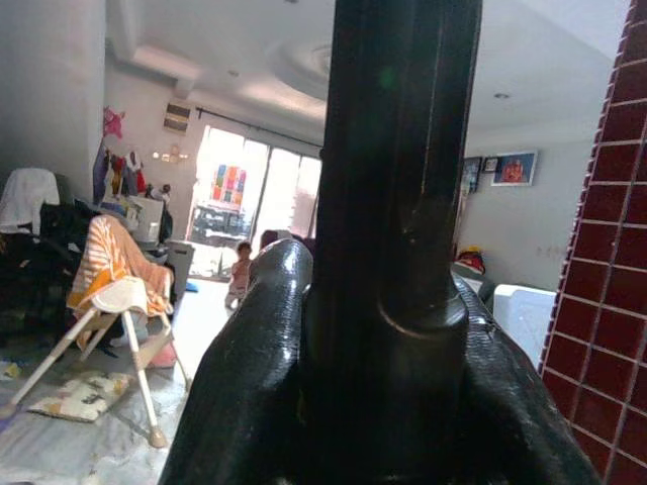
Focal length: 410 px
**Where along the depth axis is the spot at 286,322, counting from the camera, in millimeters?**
65 mm, roughly.

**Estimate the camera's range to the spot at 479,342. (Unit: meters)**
Its depth is about 0.063 m.

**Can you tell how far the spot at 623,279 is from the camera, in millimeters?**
Approximately 454 mm.

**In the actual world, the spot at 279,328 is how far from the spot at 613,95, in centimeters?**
About 55.3 cm apart.

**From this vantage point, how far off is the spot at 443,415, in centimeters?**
The depth is 5.7 cm.

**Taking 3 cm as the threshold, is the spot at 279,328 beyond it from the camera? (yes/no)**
yes

